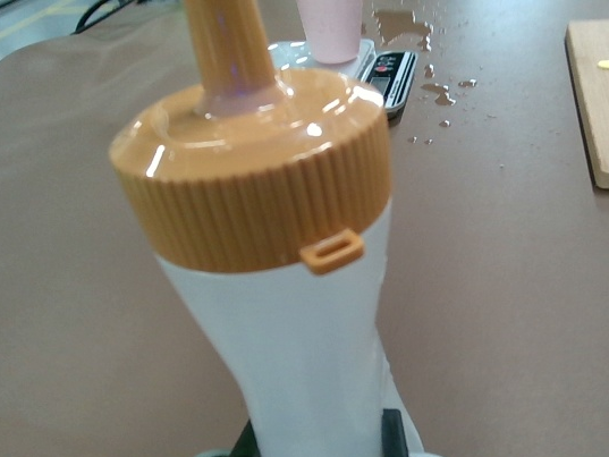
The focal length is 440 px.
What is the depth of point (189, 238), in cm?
6.9
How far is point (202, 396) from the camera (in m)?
0.273
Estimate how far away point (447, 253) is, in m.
0.331
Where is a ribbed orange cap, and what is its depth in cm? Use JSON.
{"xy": [256, 169], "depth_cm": 6.3}
